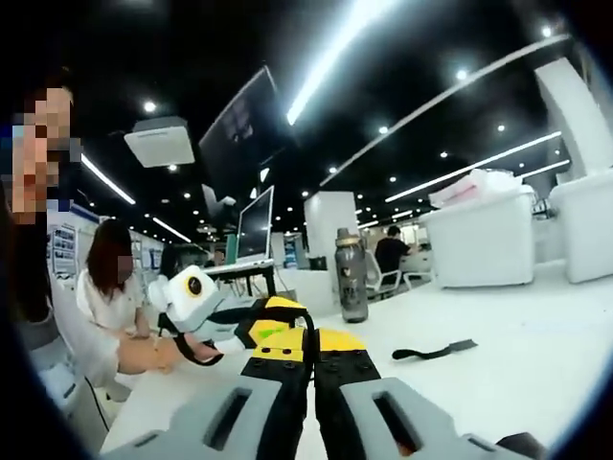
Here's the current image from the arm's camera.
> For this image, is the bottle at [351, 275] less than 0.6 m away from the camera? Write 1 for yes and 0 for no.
1
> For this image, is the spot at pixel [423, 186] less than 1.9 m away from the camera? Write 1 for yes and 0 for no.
0
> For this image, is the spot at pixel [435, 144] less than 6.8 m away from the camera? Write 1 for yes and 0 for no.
1
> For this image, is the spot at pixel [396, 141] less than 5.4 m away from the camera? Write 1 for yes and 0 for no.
1
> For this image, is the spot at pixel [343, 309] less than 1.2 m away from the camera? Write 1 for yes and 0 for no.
1
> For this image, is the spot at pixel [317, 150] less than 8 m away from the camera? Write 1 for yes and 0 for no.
1
